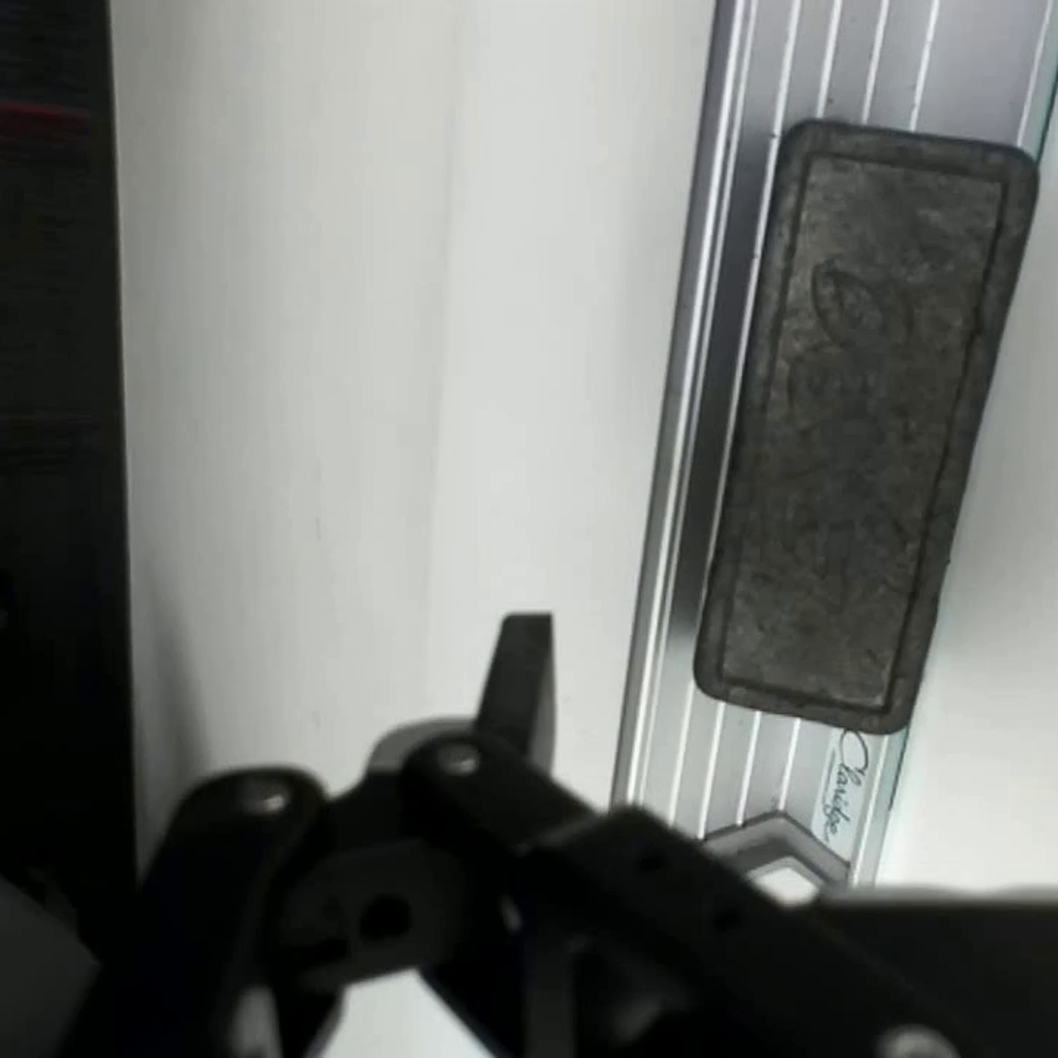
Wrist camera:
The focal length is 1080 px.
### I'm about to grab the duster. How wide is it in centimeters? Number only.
4.8

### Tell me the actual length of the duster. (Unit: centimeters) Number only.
11.8

